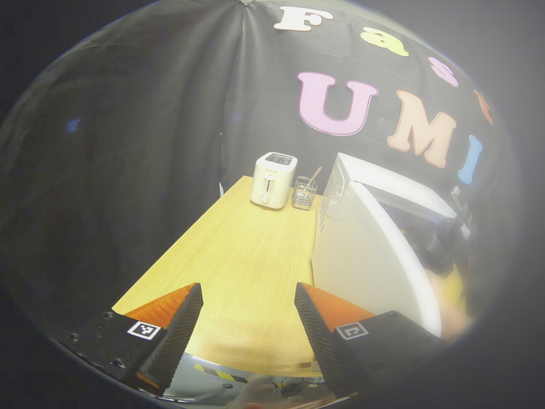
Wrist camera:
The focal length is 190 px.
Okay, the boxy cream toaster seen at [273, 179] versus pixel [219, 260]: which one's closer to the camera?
I'd say pixel [219, 260].

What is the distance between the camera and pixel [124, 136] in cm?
Looks like 30.6 centimeters.

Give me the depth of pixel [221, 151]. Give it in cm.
About 78.0 centimeters from the camera.

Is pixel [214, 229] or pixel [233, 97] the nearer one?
Pixel [214, 229] is closer to the camera.

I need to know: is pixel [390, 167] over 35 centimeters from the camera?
yes

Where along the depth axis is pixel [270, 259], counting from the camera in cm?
Looks like 40.0 centimeters.

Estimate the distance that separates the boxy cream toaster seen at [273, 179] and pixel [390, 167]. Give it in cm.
Approximately 52.4 centimeters.

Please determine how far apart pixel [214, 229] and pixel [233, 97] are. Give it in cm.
roughly 62.3 centimeters

